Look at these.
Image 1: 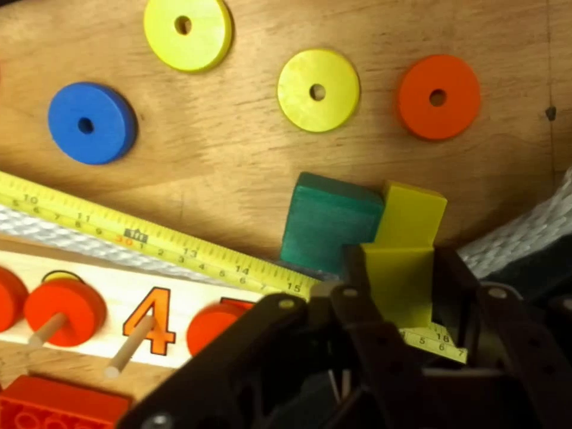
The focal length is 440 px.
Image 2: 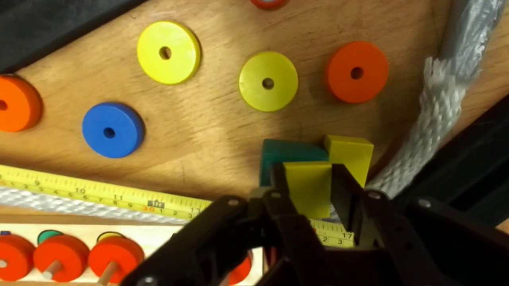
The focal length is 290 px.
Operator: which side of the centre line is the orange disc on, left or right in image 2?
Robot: right
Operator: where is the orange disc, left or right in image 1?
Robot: right
